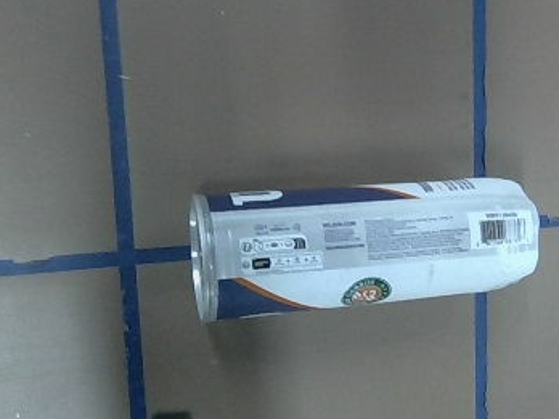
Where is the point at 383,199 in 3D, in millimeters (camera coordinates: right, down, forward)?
(61, -6, 440)

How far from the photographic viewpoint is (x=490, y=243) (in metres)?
0.44

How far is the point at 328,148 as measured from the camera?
1.620 feet

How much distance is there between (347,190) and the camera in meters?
0.45

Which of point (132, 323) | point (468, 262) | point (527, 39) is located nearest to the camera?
point (468, 262)

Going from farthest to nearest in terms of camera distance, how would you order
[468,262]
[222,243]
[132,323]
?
[132,323], [468,262], [222,243]

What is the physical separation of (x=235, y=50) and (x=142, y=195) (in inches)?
4.18

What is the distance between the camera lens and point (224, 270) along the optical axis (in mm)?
411

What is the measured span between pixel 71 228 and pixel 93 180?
0.03 m

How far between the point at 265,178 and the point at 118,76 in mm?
107

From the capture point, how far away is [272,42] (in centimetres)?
48.1

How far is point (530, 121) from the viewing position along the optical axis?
0.52m

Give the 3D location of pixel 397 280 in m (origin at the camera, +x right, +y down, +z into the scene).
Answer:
(0.069, 0.042, 0.436)

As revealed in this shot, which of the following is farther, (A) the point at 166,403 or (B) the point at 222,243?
(A) the point at 166,403

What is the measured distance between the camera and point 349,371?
1.668 ft

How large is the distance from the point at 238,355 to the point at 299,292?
0.299ft

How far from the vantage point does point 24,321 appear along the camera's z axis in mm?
465

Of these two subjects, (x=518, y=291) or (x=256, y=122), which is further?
(x=518, y=291)

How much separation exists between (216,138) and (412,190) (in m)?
0.13

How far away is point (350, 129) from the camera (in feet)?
1.63

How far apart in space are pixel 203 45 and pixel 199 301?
15.7 centimetres

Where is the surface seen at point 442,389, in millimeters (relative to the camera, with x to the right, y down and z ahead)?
(116, 129, 523)

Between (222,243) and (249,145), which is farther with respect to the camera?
(249,145)
